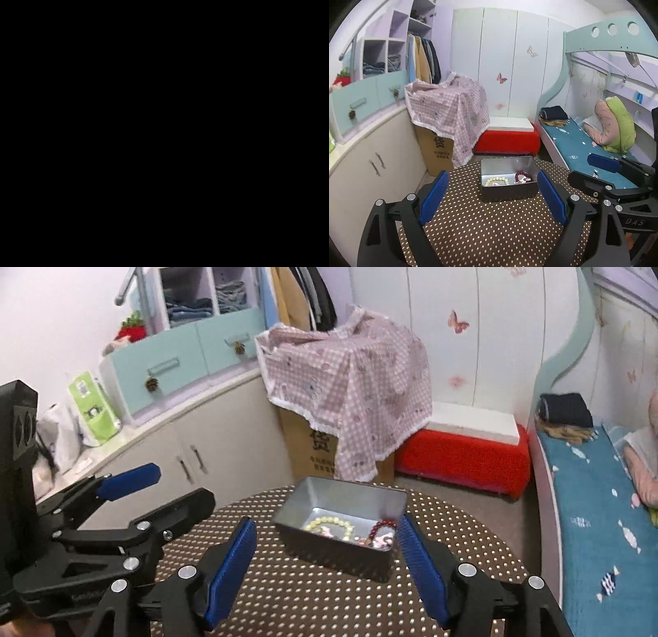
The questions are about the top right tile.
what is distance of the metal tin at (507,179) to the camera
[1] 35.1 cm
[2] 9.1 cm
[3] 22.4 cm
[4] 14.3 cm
1
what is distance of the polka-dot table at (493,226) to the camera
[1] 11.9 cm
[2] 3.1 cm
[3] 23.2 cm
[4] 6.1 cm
3
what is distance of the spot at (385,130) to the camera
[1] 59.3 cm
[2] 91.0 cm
1
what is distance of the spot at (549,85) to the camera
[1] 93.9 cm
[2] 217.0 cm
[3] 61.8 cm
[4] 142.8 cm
4
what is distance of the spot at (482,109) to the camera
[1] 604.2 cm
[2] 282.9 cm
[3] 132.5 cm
3
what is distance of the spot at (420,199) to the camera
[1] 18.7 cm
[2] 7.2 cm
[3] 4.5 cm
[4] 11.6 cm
2
